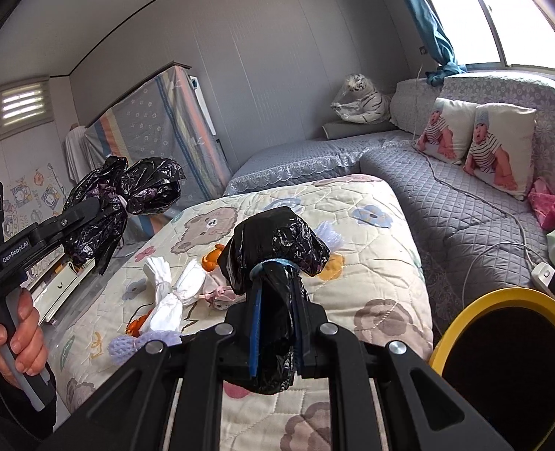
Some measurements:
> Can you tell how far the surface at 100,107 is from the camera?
215.2 cm.
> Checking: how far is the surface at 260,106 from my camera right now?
219.3 cm.
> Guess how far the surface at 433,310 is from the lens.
52.5 cm.
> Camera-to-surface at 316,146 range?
190.6 cm.
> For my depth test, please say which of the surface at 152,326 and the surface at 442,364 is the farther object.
The surface at 152,326.
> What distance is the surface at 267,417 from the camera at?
15.4 cm.
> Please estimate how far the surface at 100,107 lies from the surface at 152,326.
352.9 cm.
